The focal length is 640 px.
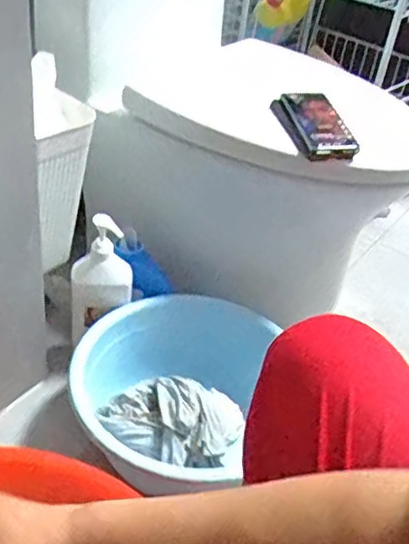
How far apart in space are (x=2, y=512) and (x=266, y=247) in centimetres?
76.9

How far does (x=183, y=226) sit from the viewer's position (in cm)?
112.0

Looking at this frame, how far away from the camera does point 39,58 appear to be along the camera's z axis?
0.97 metres

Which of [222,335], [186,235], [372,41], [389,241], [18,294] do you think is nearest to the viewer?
[18,294]

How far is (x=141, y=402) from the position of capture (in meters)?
0.94

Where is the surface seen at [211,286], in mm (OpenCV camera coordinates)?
(13, 28, 1225)

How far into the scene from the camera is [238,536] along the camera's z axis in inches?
14.74

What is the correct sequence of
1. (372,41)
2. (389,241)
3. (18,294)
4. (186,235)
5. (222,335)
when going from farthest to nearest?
1. (389,241)
2. (372,41)
3. (186,235)
4. (222,335)
5. (18,294)

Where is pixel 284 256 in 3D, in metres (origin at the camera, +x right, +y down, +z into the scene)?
(0.140, -0.027, 1.141)

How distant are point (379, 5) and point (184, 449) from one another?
0.85 meters

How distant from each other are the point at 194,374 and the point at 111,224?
0.28 metres

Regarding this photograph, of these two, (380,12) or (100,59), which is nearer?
(100,59)

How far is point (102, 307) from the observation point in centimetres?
101.5

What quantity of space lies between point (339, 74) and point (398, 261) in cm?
48.1

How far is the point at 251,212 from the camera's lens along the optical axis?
3.450 ft

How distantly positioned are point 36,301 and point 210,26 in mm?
642

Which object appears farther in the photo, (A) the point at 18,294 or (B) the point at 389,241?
(B) the point at 389,241

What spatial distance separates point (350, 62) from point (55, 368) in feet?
3.12

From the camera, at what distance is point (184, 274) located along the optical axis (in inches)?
47.94

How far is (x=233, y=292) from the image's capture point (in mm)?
1230

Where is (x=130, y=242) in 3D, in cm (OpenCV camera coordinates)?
(-12.4, -4.9, 106.0)

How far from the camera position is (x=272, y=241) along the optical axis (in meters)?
1.11

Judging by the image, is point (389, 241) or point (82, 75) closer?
point (82, 75)
